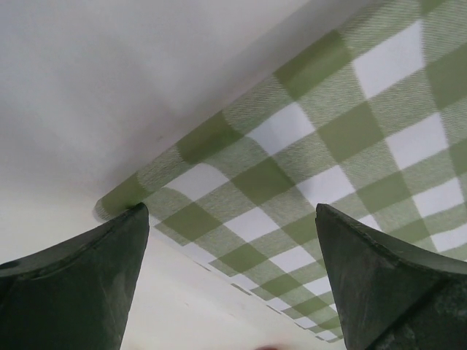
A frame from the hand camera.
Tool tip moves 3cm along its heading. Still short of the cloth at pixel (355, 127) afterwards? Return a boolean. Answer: False
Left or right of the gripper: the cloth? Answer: Right
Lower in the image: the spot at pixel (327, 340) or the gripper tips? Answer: The spot at pixel (327, 340)
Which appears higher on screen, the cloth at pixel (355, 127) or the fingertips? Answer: The cloth at pixel (355, 127)
